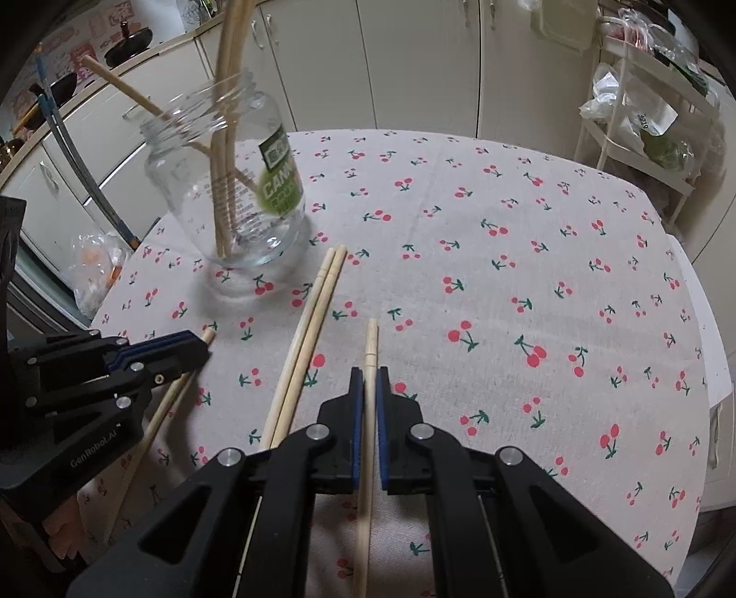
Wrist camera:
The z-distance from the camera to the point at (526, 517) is 0.043 m.
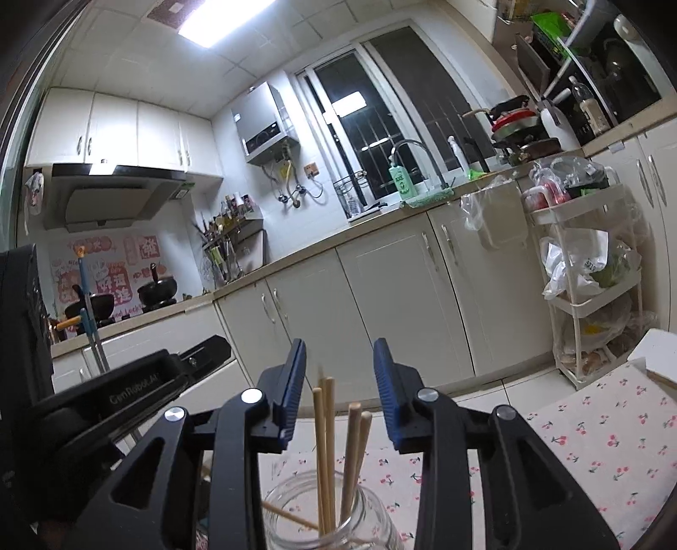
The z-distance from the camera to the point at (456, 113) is 1.266 m.
